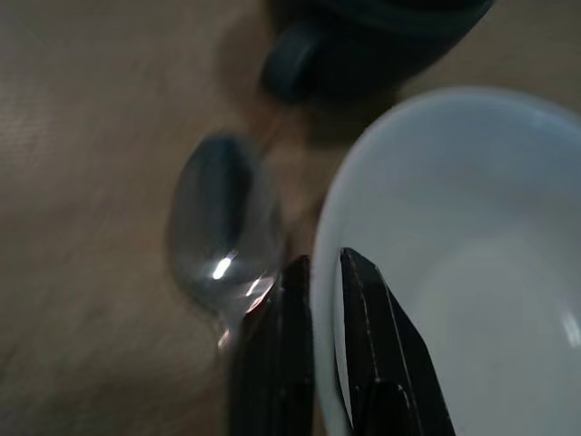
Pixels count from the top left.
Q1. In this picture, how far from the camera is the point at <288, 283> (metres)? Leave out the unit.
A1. 0.083

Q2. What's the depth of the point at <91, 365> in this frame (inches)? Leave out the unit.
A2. 4.3

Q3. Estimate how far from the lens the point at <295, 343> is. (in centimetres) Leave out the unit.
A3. 7.1

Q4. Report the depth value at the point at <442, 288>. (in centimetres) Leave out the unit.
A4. 13.2

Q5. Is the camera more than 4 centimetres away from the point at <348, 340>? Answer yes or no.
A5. Yes

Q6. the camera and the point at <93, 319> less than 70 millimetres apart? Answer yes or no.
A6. No

